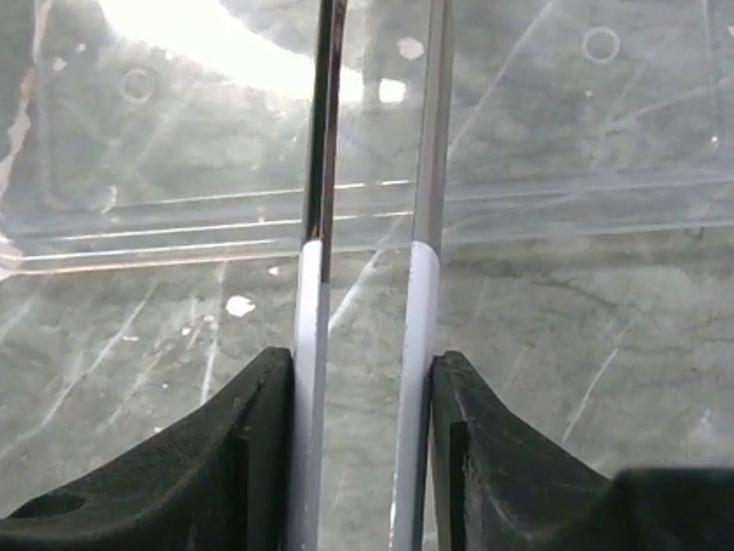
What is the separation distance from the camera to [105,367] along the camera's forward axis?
0.240 meters

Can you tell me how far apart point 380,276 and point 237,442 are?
13.7 cm

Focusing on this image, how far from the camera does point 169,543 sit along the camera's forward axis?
63 mm

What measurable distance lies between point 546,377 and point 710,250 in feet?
0.203

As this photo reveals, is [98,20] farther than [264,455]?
Yes

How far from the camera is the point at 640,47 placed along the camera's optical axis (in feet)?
0.739

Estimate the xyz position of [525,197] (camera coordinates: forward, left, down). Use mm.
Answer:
(228, -48, -23)

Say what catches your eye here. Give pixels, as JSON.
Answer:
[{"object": "clear tray", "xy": [720, 178]}]

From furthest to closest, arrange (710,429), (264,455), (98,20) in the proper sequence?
(98,20) > (710,429) > (264,455)

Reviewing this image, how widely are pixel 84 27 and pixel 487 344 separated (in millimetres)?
162

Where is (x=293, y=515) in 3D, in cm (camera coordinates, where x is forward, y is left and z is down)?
(12.6, 1.2, 4.0)

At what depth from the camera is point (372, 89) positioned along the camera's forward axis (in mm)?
233

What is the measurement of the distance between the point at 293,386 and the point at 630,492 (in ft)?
0.344

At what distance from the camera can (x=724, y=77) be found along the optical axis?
0.222m

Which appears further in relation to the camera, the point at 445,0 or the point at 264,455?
the point at 445,0

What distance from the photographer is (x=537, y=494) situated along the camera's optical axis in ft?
0.250

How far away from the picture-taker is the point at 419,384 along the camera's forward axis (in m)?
0.140

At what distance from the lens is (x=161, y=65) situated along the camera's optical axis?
240 millimetres
